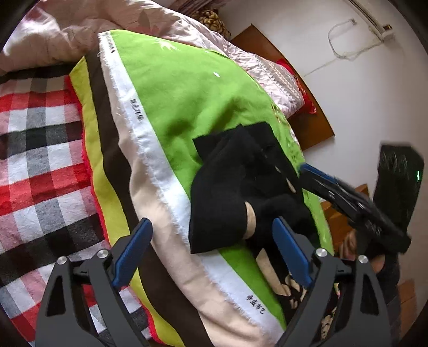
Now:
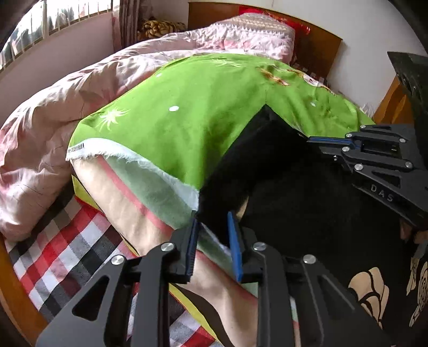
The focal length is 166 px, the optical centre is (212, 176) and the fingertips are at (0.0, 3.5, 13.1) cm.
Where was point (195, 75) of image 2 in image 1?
[236, 70]
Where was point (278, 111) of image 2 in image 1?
[273, 128]
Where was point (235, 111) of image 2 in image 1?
[251, 106]
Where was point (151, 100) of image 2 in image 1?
[203, 59]
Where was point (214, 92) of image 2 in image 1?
[243, 87]
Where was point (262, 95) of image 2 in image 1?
[267, 113]
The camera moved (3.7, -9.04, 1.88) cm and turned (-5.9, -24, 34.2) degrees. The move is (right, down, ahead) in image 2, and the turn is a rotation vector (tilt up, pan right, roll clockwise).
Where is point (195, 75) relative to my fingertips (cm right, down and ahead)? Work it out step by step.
In image 1: (236, 70)
Lens distortion: too large to triangulate
Estimated depth ≈ 20.1 cm
Right of the camera ≈ -2.5 cm
Down from the camera ≈ -14.1 cm
Offset = (right, down, depth) - fingertips = (-2.5, -14.1, 20.1) - (0.0, 3.5, 13.1) = (-2.5, -17.6, 7.0) cm
Between the fingers? no
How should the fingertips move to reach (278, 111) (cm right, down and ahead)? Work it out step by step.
In image 1: (273, 128)
Lens distortion: significant, but it mostly cancels in the depth
With the camera's turn undone = (273, 128) rotated by (5.9, 24, -34.2) degrees = (312, 37)
Parallax in y = 37 - 111 = -74 px
Pixels from centre = 37 - 176 = -139 px
Depth = (focal length · move down - pixels from centre · move ahead) / parallax = (166 · (-9.04) - (-139) · 1.88) / (-74) = (-1500.64 - (-261.32)) / (-74) = -1239.32 / (-74) = 16.7 cm
Right of the camera ≈ 7.5 cm
Down from the camera ≈ -7.4 cm
Offset = (right, down, depth) - fingertips = (7.5, -7.4, 16.7) - (0.0, 3.5, 13.1) = (7.5, -10.9, 3.6) cm
Between the fingers? no
